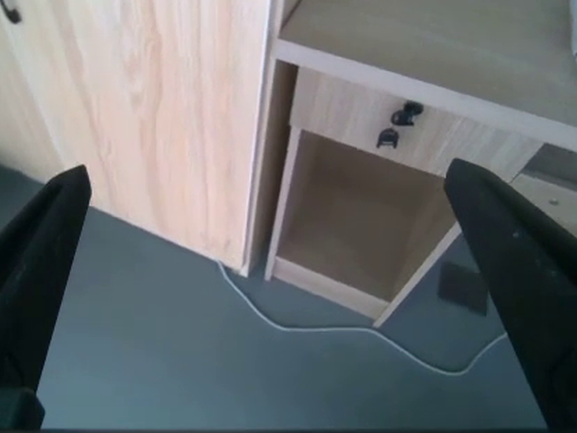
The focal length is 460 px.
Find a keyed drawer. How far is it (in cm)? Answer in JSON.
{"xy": [344, 112], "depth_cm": 58.8}
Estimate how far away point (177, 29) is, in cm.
59.2
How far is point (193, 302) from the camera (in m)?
1.058
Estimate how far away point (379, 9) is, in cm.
57.8
